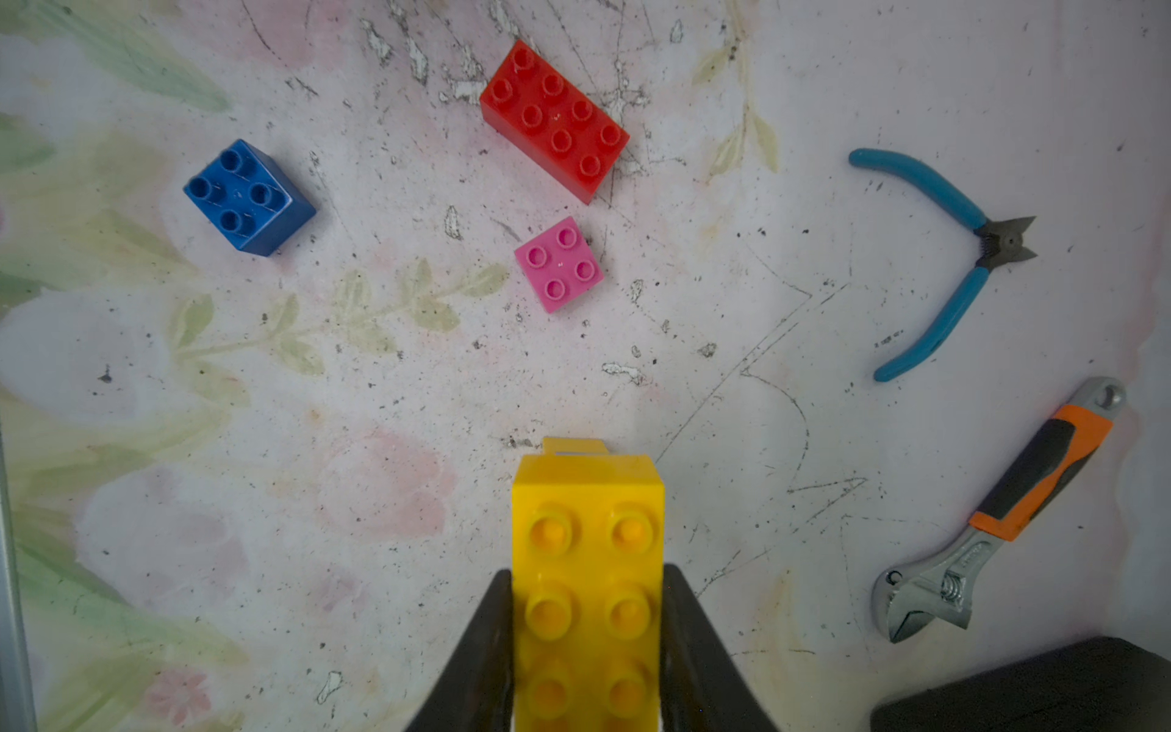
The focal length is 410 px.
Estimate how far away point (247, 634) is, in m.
0.206
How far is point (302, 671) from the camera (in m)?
0.211
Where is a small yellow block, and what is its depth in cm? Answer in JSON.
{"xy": [587, 496], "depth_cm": 8.4}
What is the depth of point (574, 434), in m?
0.219
